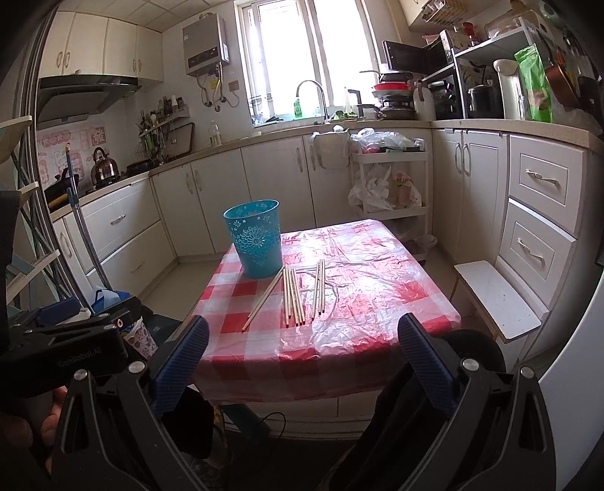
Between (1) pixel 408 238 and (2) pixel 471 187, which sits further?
(1) pixel 408 238

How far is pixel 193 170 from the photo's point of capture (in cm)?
133.0

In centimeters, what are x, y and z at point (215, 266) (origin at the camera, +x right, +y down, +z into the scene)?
(-63.0, 9.4, 158.6)

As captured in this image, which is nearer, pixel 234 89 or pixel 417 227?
pixel 417 227

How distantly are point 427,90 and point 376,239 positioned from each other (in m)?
1.16

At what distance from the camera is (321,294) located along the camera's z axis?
456mm

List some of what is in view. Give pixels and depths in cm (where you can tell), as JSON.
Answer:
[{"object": "white stool", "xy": [498, 298], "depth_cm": 52.3}, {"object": "window", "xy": [302, 53]}]

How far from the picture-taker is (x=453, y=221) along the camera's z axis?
1.02 meters

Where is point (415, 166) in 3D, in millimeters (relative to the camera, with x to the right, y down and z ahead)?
(618, -479, 1116)

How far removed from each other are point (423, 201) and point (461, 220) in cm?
24.1

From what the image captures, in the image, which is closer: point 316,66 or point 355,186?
point 355,186

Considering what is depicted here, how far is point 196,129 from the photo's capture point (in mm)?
1666

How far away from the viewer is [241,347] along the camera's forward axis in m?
0.35

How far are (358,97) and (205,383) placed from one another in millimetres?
1771

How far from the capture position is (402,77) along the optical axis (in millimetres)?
1127

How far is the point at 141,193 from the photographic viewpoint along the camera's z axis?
1290 mm

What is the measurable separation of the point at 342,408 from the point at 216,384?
1.515 feet

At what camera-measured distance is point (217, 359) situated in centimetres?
32.8
